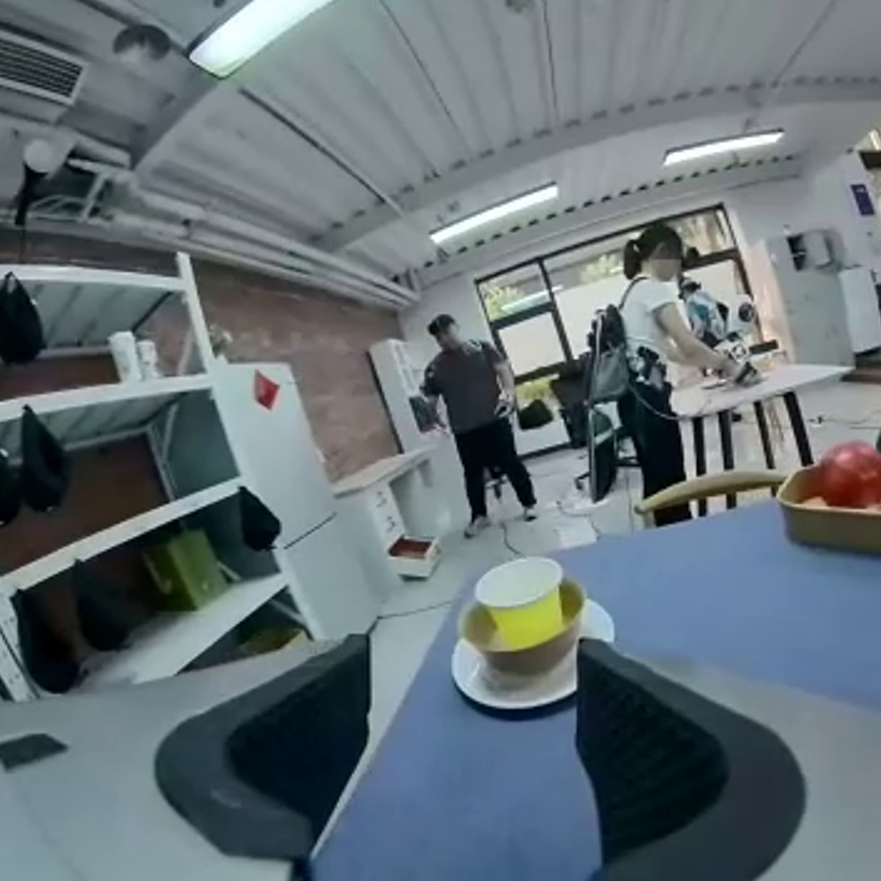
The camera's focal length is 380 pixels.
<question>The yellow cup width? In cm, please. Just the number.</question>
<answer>6.3</answer>
